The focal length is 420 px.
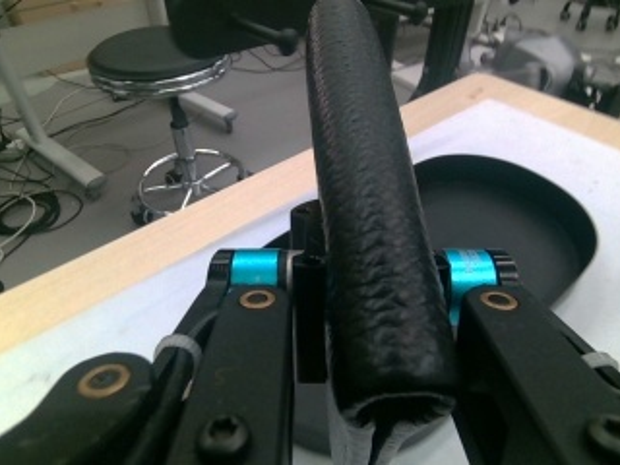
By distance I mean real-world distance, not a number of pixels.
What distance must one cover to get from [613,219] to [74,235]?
1.316 metres

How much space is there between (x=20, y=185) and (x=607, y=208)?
5.340 feet

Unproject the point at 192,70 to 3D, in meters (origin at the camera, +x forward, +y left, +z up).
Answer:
(0.905, 0.252, 0.348)

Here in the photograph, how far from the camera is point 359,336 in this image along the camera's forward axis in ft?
0.231

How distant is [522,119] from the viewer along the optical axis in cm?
48.9

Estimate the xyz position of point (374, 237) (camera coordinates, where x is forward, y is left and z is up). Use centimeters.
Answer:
(8.0, -1.2, -0.1)

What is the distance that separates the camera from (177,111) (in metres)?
0.999

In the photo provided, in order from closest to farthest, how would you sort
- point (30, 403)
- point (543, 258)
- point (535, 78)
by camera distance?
point (30, 403)
point (543, 258)
point (535, 78)

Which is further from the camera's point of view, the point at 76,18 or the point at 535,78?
the point at 535,78

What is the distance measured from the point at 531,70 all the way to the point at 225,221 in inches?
68.36

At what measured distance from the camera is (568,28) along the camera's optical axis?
8.751ft

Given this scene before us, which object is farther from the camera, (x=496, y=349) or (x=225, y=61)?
(x=225, y=61)

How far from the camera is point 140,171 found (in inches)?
58.48

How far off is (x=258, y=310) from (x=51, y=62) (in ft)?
5.497

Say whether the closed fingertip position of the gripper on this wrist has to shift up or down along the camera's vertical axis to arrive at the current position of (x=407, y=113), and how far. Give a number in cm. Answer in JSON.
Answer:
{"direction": "up", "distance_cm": 15.9}

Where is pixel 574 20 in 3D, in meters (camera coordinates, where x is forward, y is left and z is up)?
(2.794, -1.787, 1.435)

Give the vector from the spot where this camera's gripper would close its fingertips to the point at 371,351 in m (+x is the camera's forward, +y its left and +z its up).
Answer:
(-0.045, 0.001, -0.012)

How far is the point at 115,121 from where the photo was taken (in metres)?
1.749

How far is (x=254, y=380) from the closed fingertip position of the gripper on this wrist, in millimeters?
61

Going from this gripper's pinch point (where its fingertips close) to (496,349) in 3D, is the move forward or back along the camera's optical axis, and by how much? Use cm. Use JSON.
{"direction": "back", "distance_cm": 5.1}

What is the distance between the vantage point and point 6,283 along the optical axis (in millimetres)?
1122

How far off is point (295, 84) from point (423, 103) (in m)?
1.559

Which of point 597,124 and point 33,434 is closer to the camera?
point 33,434

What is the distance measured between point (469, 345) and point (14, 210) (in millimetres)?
1578

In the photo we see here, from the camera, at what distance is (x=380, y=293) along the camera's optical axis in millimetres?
73

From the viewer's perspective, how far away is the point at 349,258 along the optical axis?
0.080m

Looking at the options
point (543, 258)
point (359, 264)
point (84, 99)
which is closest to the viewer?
point (359, 264)
